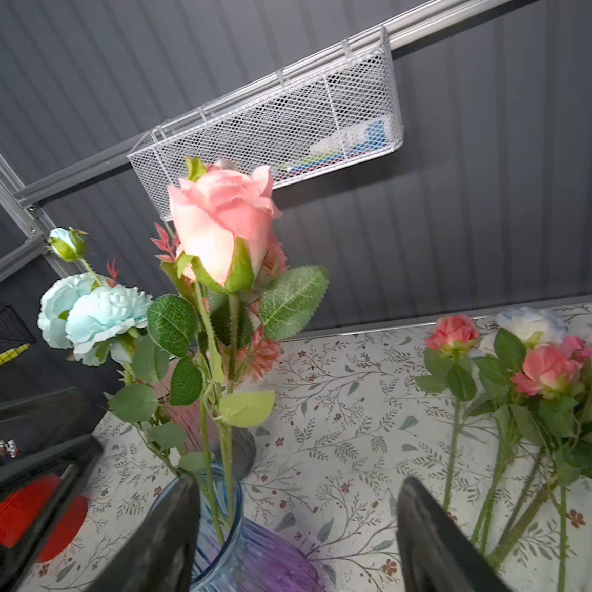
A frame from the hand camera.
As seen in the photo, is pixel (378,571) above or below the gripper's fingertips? below
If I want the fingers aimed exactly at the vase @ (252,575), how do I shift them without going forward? left 4.0 centimetres, down 27.1 centimetres
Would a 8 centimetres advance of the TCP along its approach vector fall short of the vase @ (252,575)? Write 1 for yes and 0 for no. 1
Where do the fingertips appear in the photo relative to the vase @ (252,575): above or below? above
